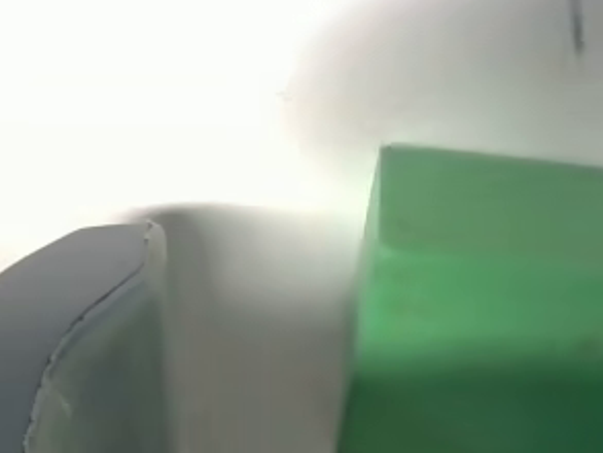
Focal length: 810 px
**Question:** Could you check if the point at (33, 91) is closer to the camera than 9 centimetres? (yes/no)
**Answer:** no

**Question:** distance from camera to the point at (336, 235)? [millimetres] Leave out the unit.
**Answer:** 150

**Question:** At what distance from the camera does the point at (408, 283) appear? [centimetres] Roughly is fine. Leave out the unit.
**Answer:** 11

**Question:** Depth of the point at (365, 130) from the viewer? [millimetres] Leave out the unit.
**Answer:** 141

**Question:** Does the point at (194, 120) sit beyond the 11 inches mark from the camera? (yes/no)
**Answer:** no

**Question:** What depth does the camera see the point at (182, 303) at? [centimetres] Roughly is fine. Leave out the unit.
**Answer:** 16

